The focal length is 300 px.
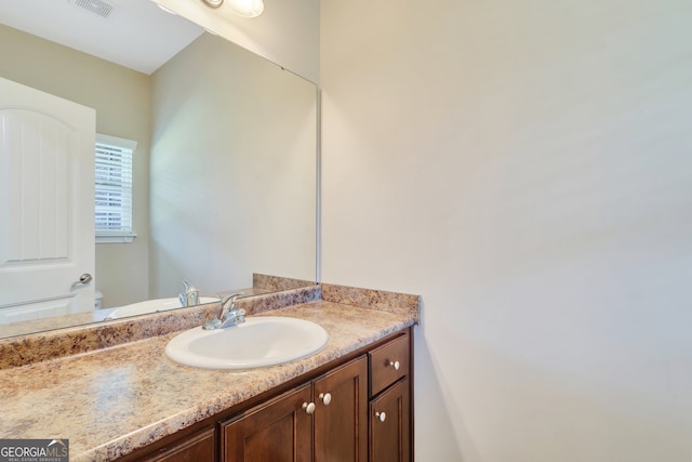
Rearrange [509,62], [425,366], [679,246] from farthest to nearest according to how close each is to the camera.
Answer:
[425,366]
[509,62]
[679,246]

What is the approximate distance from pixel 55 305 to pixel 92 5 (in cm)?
93

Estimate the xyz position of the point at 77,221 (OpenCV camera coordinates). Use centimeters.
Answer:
(-82, -3, 93)

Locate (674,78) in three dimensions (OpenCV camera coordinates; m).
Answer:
(0.91, -0.42, 0.85)

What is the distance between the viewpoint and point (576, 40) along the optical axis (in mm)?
972

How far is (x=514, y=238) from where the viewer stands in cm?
108

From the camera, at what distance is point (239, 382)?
71cm

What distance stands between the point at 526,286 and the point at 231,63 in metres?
1.47

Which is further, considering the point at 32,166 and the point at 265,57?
the point at 265,57

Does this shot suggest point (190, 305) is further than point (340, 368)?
Yes

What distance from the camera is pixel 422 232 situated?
1.28m

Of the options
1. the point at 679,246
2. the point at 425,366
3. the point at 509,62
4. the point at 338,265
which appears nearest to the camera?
the point at 679,246

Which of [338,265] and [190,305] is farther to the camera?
[338,265]

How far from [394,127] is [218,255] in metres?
0.96

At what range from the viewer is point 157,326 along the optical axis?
103 centimetres

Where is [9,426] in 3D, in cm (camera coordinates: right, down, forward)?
(-59, 35, 54)

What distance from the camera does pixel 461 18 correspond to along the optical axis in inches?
46.9

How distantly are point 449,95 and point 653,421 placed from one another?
123 centimetres

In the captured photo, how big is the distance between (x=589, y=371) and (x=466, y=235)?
56cm

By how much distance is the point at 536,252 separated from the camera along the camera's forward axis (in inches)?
40.8

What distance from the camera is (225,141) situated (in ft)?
4.47

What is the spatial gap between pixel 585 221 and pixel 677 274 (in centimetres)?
25

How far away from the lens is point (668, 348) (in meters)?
0.85
